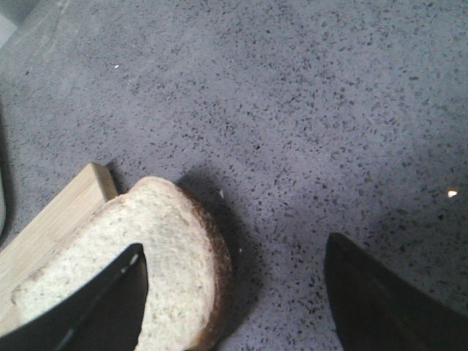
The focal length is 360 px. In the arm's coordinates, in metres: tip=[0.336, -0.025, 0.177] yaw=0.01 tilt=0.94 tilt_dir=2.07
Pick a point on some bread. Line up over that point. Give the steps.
Bread: at (158, 216)
Spot straight below the gripper: (322, 286)
Offset right in the image ~ -0.074 m
Offset up in the image ~ 0.039 m
Image right, in the arm's axes = (cos(yaw), sin(yaw)) = (cos(0.01), sin(0.01)) = (1.000, 0.010)
Image up, in the arm's axes = (-sin(yaw), cos(yaw)) = (-0.010, 1.000)
Move = offset right * image right + offset up * image up = -0.074 * (1.000, 0.010) + 0.039 * (-0.010, 1.000) = (-0.074, 0.038) m
Goal = tip + move = (0.336, -0.025) + (-0.074, 0.038) = (0.262, 0.013) m
Length of the move = sqrt((-0.074)**2 + 0.038**2) = 0.083 m
Already lined up (within 0.02 m)? 0.083 >= 0.02, so no
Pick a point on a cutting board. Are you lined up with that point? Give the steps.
Cutting board: at (91, 188)
Spot straight below the gripper: (322, 286)
Offset right in the image ~ -0.152 m
Offset up in the image ~ 0.077 m
Image right, in the arm's axes = (cos(yaw), sin(yaw)) = (cos(0.01), sin(0.01)) = (1.000, 0.010)
Image up, in the arm's axes = (-sin(yaw), cos(yaw)) = (-0.010, 1.000)
Move = offset right * image right + offset up * image up = -0.152 * (1.000, 0.010) + 0.077 * (-0.010, 1.000) = (-0.153, 0.075) m
Goal = tip + move = (0.336, -0.025) + (-0.153, 0.075) = (0.183, 0.050) m
Length of the move = sqrt((-0.153)**2 + 0.075**2) = 0.170 m
Lined up (within 0.02 m)? 0.170 >= 0.02, so no
